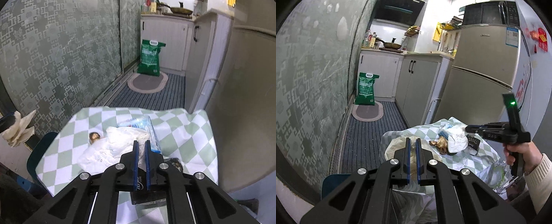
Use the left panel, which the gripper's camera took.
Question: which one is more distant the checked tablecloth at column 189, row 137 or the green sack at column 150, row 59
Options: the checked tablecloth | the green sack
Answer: the green sack

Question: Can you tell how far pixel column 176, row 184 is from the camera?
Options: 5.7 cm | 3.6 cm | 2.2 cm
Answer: 5.7 cm

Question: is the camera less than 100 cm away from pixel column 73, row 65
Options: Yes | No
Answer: Yes

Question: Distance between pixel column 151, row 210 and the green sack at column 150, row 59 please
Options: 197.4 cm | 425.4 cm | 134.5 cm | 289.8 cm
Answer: 134.5 cm

